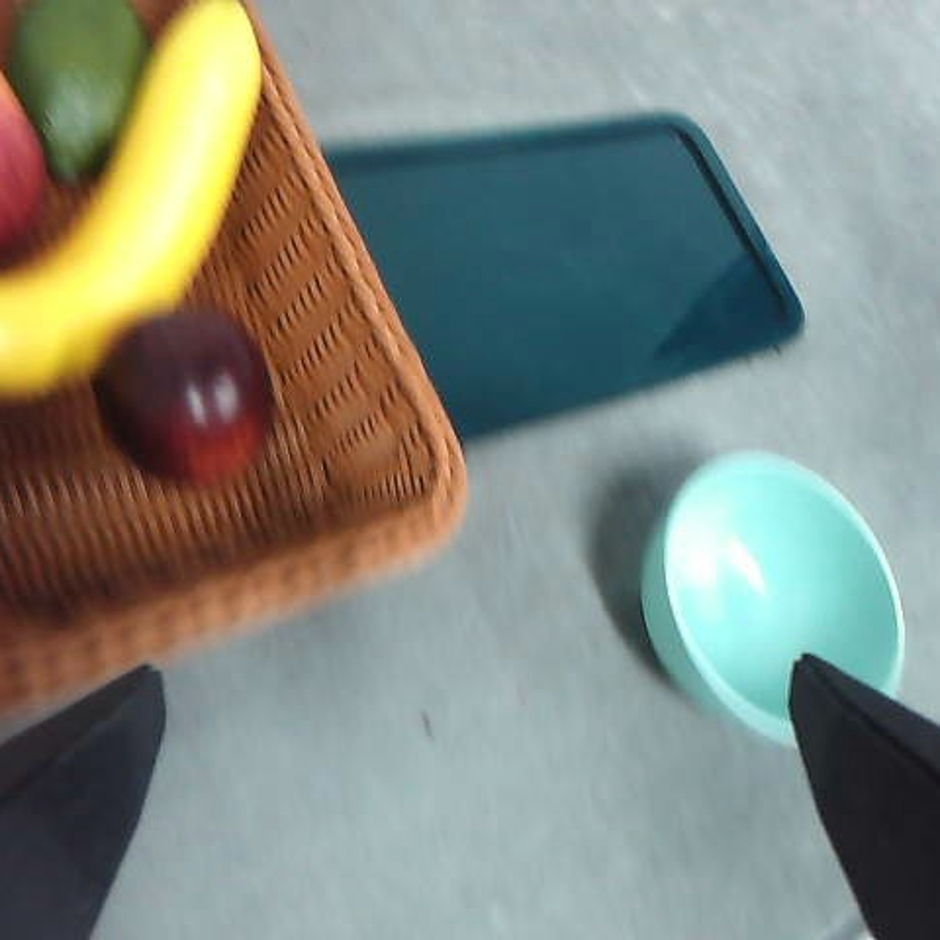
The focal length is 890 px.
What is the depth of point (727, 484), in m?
0.407
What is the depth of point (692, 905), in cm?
36.9
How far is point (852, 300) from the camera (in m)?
0.555
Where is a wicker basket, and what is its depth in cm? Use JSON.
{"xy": [331, 420], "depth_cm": 36.7}
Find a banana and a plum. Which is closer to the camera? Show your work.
Banana: at (96, 216), depth ≈ 33.4 cm
Plum: at (187, 396), depth ≈ 30.0 cm
Compare the depths: 30.0 < 33.4
Closer: plum
